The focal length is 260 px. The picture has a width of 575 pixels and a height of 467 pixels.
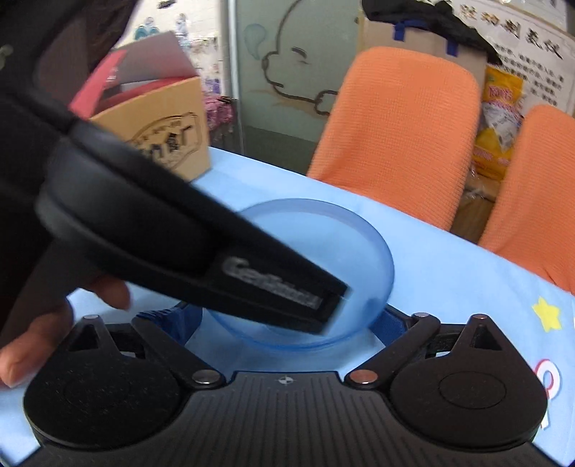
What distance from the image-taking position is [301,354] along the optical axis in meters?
0.138

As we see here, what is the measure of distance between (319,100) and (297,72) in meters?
0.189

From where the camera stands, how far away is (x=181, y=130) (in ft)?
0.753

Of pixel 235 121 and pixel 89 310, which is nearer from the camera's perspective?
pixel 89 310

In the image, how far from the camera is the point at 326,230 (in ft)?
0.501

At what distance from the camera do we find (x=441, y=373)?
0.051 m

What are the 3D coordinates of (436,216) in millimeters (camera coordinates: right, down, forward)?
(340, -38, 549)

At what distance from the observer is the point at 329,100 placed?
117.4 centimetres

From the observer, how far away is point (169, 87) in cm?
19.5

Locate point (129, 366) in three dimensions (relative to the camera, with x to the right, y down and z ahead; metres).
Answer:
(-0.039, 0.033, 0.052)

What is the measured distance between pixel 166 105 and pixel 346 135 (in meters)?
0.533

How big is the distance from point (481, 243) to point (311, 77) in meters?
1.063

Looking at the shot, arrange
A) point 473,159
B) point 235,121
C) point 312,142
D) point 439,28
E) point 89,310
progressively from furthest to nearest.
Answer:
1. point 235,121
2. point 312,142
3. point 473,159
4. point 439,28
5. point 89,310

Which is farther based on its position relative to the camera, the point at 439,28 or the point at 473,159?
the point at 473,159

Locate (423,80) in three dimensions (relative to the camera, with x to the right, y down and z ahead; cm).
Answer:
(31.2, -35.1, 48.6)

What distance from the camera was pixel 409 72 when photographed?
1.639ft

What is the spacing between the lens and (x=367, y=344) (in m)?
0.141

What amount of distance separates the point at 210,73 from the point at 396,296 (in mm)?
1781

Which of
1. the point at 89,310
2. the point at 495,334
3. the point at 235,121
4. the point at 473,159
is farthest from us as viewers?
the point at 235,121

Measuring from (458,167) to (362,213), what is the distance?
420mm

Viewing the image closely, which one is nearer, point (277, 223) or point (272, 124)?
point (277, 223)

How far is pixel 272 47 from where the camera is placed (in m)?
1.147

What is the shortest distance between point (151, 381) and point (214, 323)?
10.5 cm
